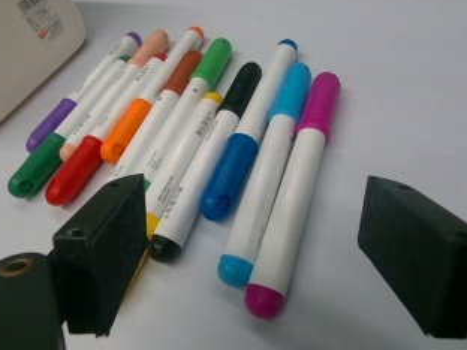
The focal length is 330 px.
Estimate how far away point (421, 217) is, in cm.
7.2
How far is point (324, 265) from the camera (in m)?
0.137
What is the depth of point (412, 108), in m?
0.173
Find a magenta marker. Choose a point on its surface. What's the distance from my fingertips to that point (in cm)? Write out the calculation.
Where the fingertips would meet: at (247, 189), depth ~ 11.2 cm
Magenta marker: at (271, 275), depth ~ 12.9 cm
Ahead = object depth - fingertip depth = 12.9 - 11.2 = 1.7 cm
Right of the fingertips ~ 1.1 cm
Down from the fingertips ~ 3.5 cm
Total distance = sqrt(ahead**2 + right**2 + down**2) = sqrt(1.7**2 + 1.1**2 + 3.5**2) = 4.0 cm
